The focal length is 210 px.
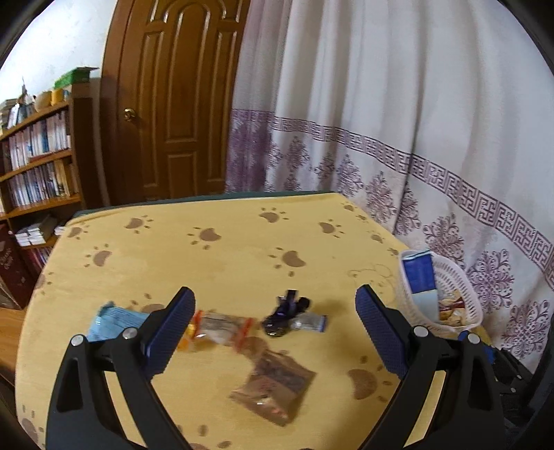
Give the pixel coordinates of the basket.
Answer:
[460, 294]

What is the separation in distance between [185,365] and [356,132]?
656mm

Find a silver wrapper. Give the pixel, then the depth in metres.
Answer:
[307, 322], 0.260 metres

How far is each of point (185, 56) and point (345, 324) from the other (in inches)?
52.69

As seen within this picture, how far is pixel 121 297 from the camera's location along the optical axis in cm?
24.5

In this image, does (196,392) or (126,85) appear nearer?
(196,392)

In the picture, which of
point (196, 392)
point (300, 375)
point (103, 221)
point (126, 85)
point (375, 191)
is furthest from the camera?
point (126, 85)

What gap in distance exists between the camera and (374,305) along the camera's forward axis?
91 mm

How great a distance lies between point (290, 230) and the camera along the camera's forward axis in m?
0.450

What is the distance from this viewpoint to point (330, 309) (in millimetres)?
294

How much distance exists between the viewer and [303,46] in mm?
537

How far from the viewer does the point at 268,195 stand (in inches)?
22.72

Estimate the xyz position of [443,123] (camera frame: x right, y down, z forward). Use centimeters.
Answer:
(34.9, -21.9, 29.9)

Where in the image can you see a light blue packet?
(114, 320)

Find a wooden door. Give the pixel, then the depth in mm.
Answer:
[180,103], 951 mm

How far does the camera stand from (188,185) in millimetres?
1227

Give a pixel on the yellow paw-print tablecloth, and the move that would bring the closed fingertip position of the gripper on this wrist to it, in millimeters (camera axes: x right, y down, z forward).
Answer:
(225, 249), offset (-89, 3, 245)

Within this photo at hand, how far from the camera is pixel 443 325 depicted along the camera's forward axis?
189mm

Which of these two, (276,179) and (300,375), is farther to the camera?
(276,179)

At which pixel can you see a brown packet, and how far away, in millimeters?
(277,387), 177 millimeters

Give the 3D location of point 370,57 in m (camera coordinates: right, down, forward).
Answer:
(0.261, -0.467, 0.398)

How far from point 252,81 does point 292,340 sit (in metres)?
0.935

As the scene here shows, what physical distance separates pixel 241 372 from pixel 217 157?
47.53 inches
